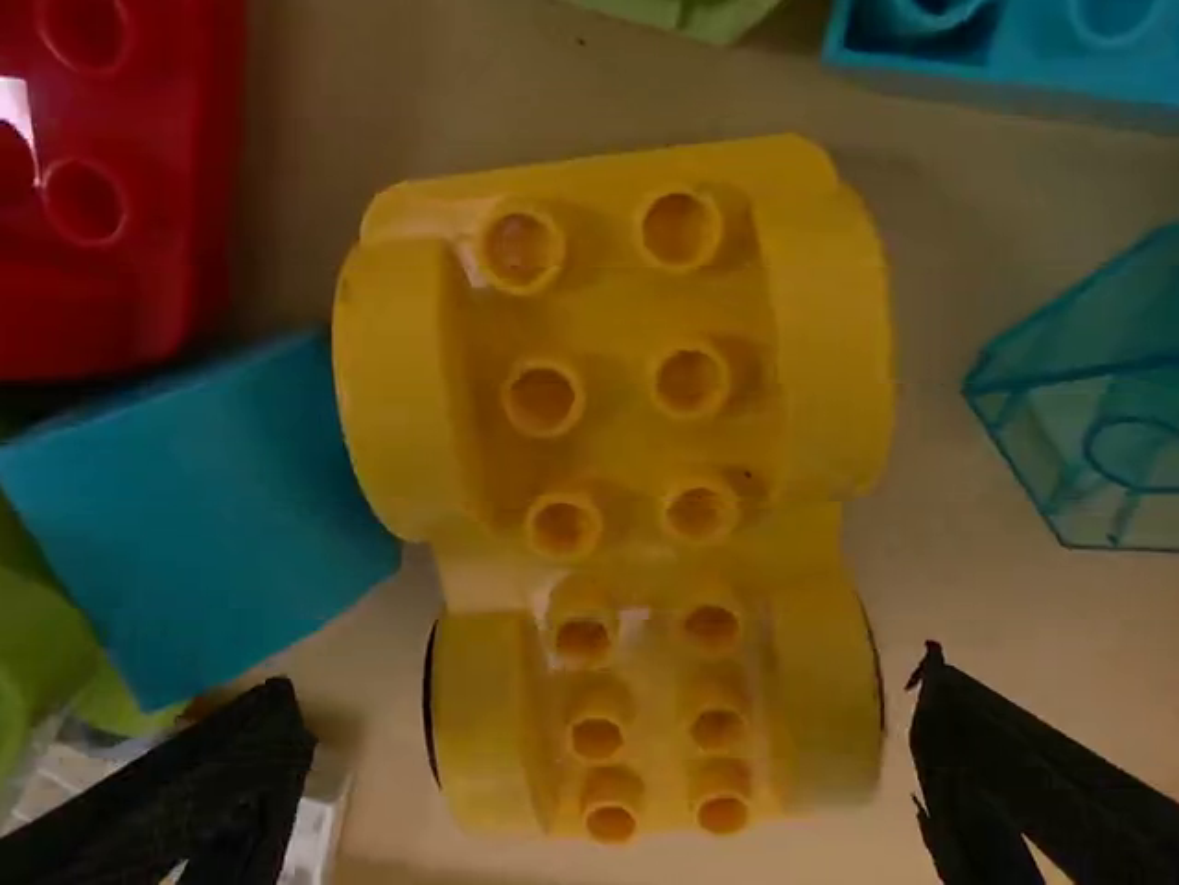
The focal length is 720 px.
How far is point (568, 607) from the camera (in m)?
0.091
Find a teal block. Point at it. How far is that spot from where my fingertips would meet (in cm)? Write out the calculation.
Where the fingertips would meet: at (609, 710), depth ≈ 9.5 cm
Teal block: at (205, 500), depth ≈ 8.0 cm
Forward = object depth - fingertip depth = 8.0 - 9.5 = -1.5 cm
Right of the fingertips ≈ -4.5 cm
Down from the fingertips ≈ -2.9 cm
Distance = sqrt(forward^2 + right^2 + down^2) = sqrt((-1.5)^2 + (-4.5)^2 + (-2.9)^2) = 5.6 cm
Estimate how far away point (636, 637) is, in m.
0.095
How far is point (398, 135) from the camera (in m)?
0.094
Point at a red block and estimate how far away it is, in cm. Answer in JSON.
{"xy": [111, 185], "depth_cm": 7.5}
